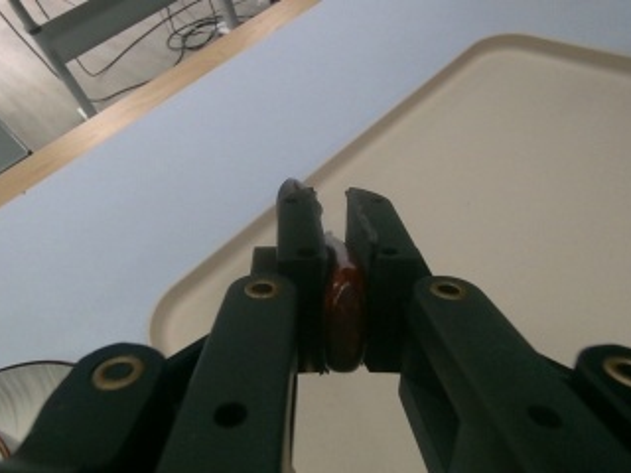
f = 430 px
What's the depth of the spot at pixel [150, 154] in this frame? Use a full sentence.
The camera sees the spot at pixel [150, 154] at a depth of 37.6 cm.
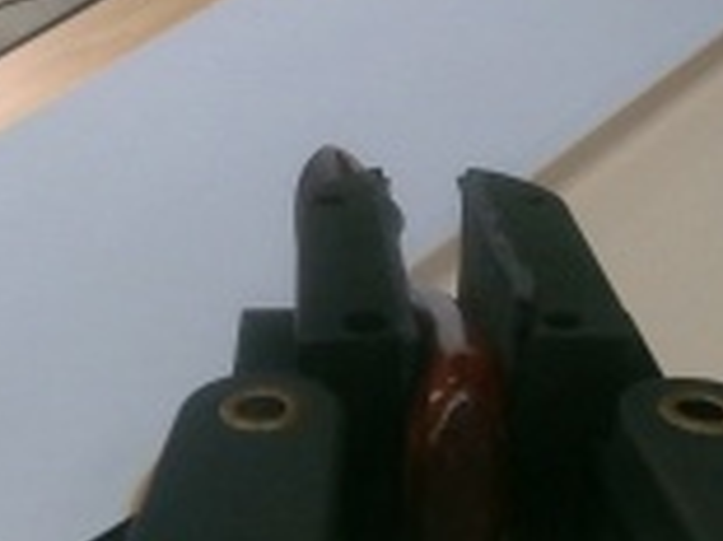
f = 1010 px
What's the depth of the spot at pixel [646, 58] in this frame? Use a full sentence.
The camera sees the spot at pixel [646, 58] at a depth of 39.7 cm.
